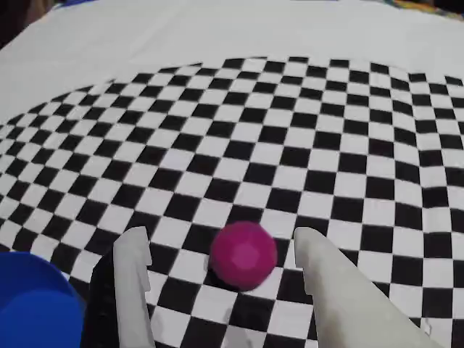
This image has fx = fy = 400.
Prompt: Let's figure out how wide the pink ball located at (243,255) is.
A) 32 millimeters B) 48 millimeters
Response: A) 32 millimeters

